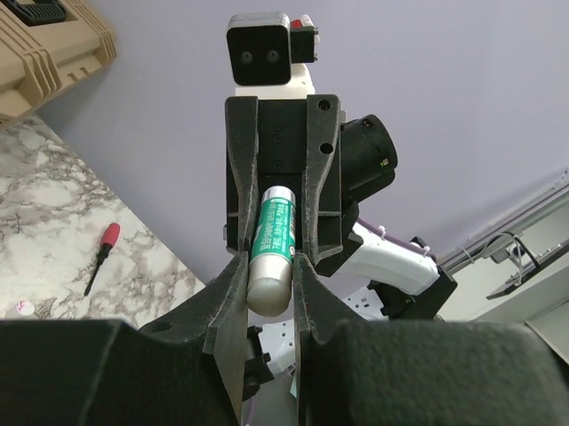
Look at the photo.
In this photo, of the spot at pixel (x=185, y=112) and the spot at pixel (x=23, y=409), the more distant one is the spot at pixel (x=185, y=112).
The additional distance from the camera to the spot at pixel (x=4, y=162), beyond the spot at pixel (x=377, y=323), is 49.4 cm.
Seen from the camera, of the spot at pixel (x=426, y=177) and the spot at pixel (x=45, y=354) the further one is the spot at pixel (x=426, y=177).
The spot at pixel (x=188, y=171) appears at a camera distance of 74.8 cm.
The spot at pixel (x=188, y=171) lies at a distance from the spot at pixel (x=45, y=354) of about 75.0 cm.
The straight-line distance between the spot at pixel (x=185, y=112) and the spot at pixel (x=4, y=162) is 31.4 cm.
